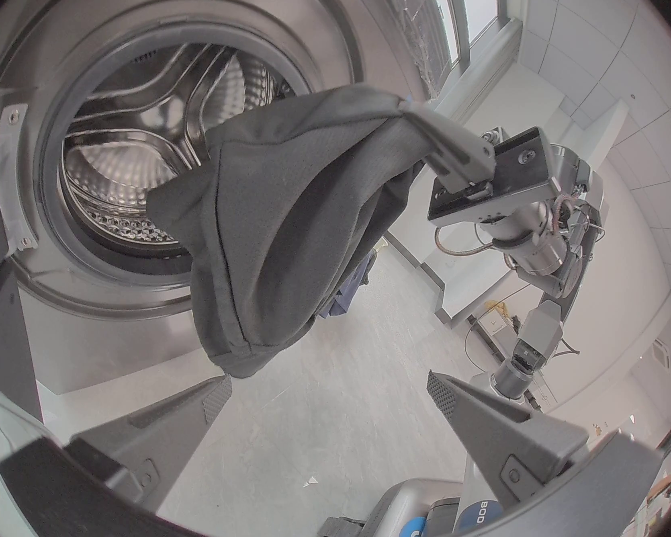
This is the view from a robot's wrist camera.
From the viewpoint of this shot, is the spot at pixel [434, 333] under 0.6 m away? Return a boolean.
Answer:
false
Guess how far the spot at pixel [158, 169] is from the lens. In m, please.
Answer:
0.34
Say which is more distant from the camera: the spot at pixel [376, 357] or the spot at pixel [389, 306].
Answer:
spot at pixel [389, 306]
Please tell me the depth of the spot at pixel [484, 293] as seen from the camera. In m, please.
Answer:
1.56
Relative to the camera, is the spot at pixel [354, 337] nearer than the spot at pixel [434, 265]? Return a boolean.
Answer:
true
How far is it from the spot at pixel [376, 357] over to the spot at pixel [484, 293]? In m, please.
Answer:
1.29
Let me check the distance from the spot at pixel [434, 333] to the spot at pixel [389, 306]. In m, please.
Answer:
0.49
